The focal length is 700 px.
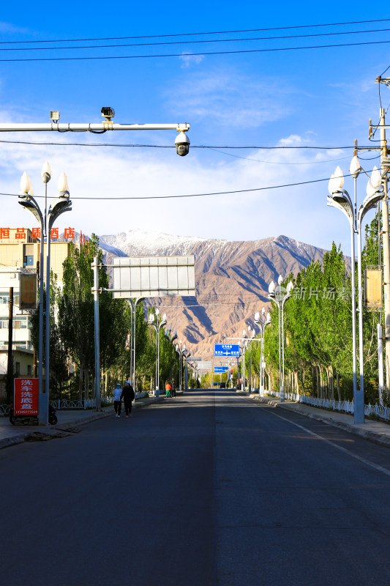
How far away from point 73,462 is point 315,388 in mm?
50392

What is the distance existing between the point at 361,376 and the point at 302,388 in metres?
34.0

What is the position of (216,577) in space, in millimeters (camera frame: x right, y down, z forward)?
(166, 2224, 5473)

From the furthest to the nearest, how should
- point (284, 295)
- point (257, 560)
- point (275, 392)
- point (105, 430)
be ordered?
1. point (275, 392)
2. point (284, 295)
3. point (105, 430)
4. point (257, 560)

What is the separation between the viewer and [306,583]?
5.29 meters

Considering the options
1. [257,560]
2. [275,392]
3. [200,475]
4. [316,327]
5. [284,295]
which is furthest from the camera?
[275,392]

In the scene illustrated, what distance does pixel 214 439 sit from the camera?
19078 millimetres

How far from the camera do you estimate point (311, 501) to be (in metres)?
8.98

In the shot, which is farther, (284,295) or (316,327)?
(284,295)

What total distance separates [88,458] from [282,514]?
7195mm

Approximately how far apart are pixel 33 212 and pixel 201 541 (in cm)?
2038

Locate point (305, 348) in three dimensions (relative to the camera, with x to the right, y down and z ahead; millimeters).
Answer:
(7227, 3614, 45750)

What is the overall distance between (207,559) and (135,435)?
15.4 meters

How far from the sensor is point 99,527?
289 inches

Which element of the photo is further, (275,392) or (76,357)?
(275,392)

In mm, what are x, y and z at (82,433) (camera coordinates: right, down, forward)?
(-3700, 4602, 22969)

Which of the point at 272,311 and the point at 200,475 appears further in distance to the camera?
the point at 272,311

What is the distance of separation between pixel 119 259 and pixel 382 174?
18063 mm

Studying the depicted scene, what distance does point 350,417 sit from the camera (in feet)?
98.0

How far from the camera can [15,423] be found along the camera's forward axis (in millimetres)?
25156

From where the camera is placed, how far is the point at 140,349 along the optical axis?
2813 inches

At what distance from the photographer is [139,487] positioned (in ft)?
33.5

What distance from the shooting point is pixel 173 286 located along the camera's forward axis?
40.7 m
